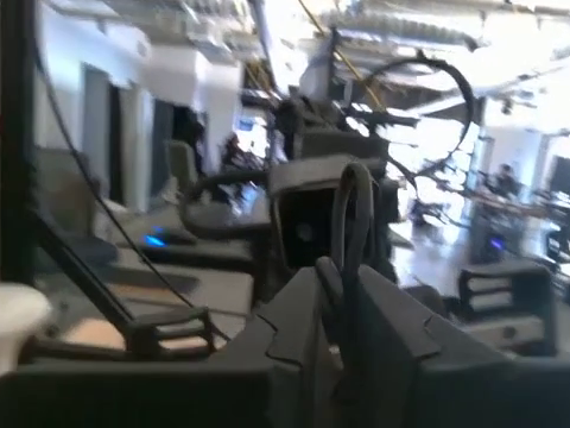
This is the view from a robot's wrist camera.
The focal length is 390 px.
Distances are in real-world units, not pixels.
Going straight from the point at (550, 101) to the point at (513, 227) covers 5.3 ft.
In camera coordinates, the point at (470, 38) has a depth of 13.7 ft.
From the lens, the point at (550, 101) is about 15.1 ft away.
Measured from the camera, the point at (407, 24) is 13.6 ft away.
In this image, the depth of the point at (513, 227) is roughly 15.1 ft.
The z-distance from the camera to the point at (135, 99) is 16.3 ft.
Along the camera's viewing axis, the point at (125, 192) is 16.7 ft out.
